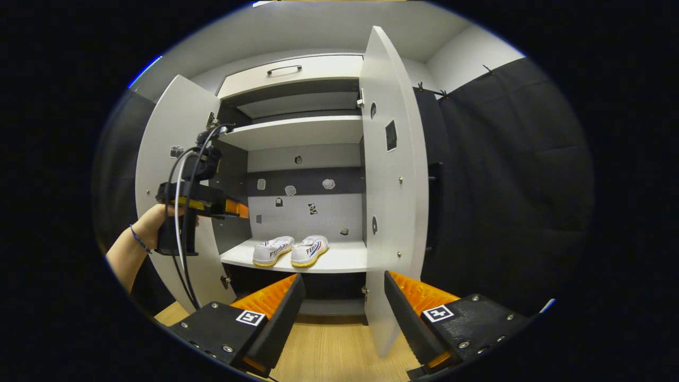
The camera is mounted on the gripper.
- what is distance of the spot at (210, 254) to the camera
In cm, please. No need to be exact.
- That's 37cm.
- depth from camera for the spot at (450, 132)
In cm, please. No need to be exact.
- It's roughly 86cm from the lens.
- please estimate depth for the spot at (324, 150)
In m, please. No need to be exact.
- Roughly 0.70m.
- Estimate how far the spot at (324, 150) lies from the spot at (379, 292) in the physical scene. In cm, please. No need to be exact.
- About 62cm, straight-line.
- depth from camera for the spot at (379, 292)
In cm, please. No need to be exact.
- 28cm, roughly.
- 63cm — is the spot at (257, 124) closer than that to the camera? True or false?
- true
